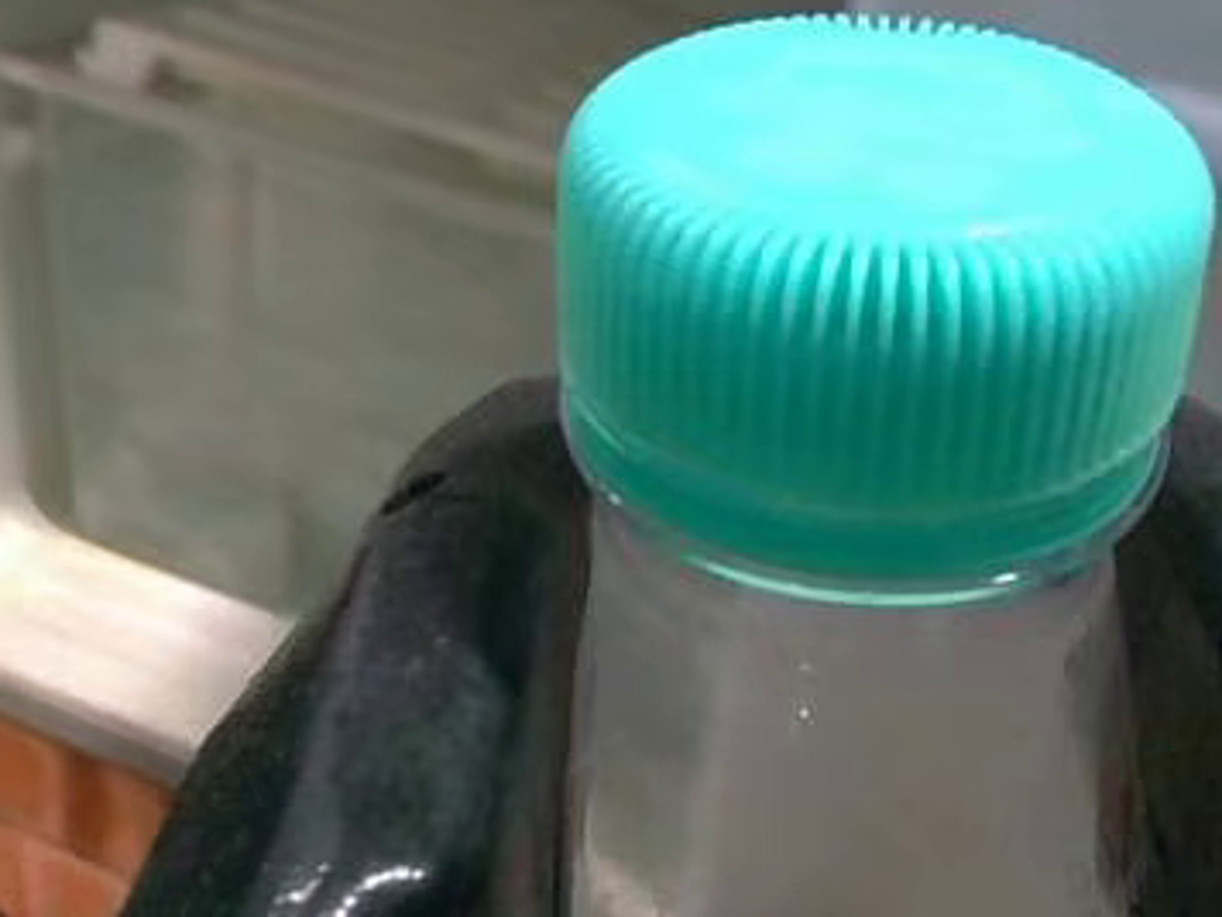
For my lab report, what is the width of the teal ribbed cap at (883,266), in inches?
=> 1.2 inches
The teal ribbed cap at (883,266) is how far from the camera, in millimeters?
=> 60 millimeters
